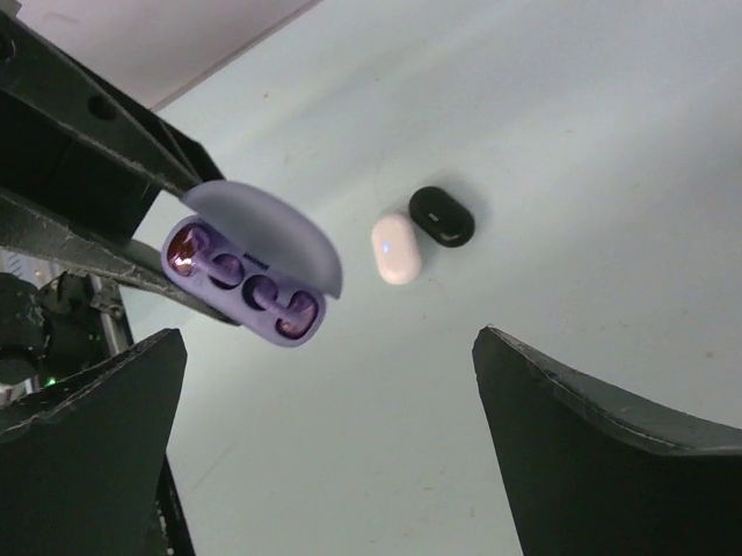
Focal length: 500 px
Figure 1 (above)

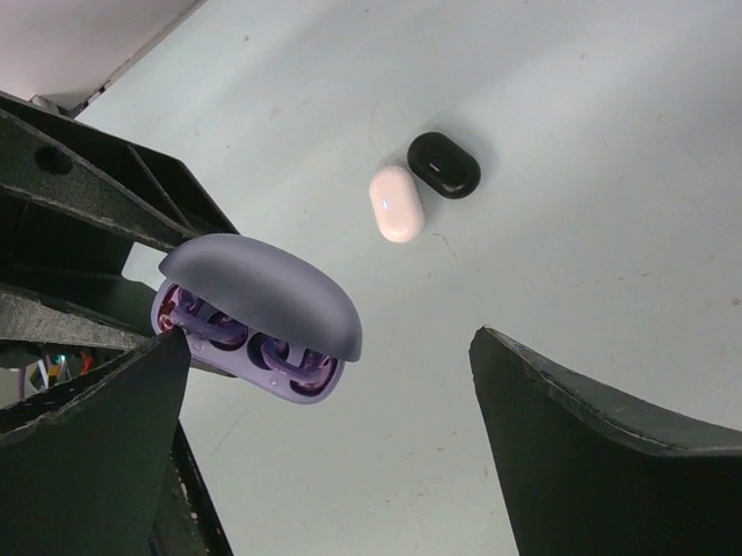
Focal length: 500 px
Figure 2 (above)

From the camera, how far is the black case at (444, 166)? 40.4 centimeters
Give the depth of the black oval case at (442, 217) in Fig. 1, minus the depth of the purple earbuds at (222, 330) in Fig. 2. 28.7 centimeters
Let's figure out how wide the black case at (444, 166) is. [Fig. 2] 4.0 centimeters
